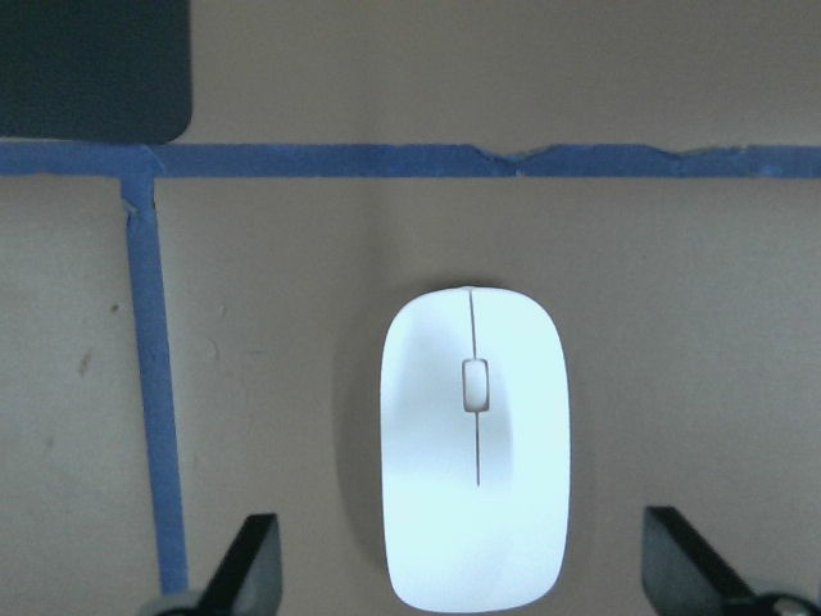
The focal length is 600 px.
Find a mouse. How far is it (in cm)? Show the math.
Position in the image: (475, 403)
Edges: (381, 451), (569, 447)
Apparent size = √((569 − 381)² + (451 − 447)²) = 188 px
Real size ≈ 5.7 cm
Depth = focal length × real size / apparent size = 600 × 5.7 / 188 = 18.2 cm
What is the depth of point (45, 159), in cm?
18.0
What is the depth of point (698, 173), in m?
0.185
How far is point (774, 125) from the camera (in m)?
0.182
